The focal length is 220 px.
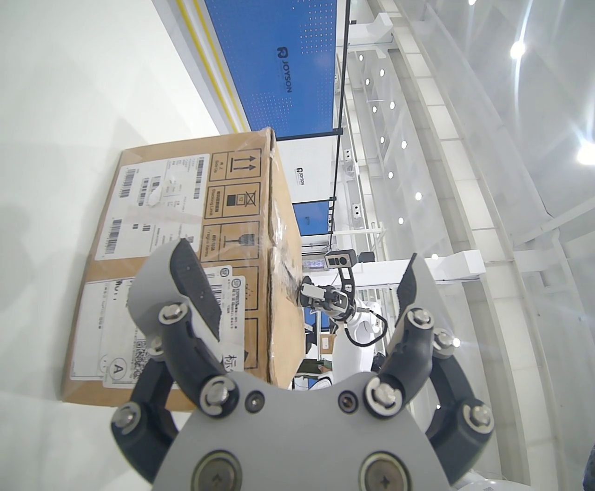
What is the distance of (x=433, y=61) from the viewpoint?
520.0 centimetres

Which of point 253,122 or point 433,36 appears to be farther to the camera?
point 433,36

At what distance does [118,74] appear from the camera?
0.727 feet

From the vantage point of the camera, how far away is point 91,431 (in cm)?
16.7

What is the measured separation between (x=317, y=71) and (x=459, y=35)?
5.01m

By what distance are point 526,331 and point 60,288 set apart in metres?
5.91

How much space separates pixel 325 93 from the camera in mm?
2089

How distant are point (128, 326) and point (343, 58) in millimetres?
2420

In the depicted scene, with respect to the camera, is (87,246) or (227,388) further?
(87,246)

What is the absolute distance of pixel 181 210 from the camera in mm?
182

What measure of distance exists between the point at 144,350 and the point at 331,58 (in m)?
2.37

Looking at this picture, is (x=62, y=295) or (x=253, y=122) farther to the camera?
(x=253, y=122)

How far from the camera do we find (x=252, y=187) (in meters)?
0.19

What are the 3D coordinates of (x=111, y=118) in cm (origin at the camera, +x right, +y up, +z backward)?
(-19.7, 13.0, -21.4)

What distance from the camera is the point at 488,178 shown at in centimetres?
450.8

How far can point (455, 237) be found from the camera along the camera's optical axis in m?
5.02

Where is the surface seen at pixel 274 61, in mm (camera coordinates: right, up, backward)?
(-248, 1572, -1832)
